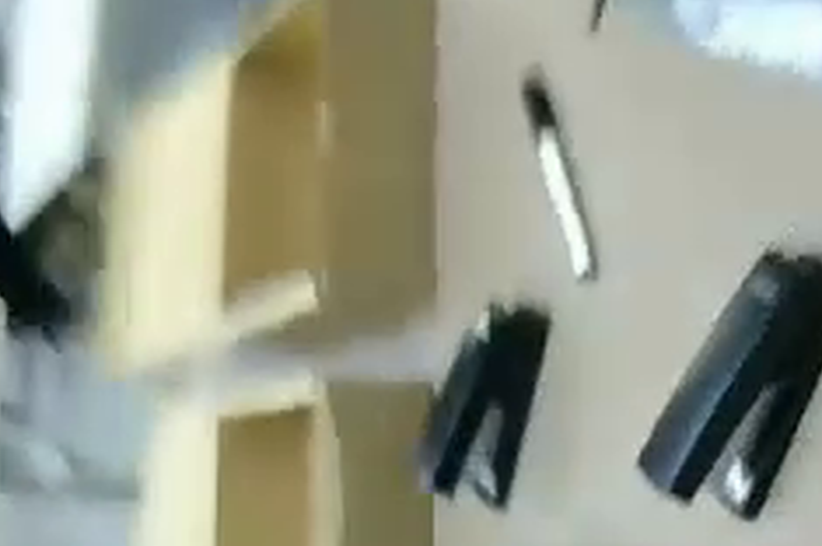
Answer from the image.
Q1. How far does the camera sit from the black stapler @ (x=743, y=393)? I need it in cm. Leave out the unit.
A1. 52.4

Q2. how long is the black stapler @ (x=743, y=393) actually, not in the image
I need it in cm. Leave out the unit.
A2. 11.6

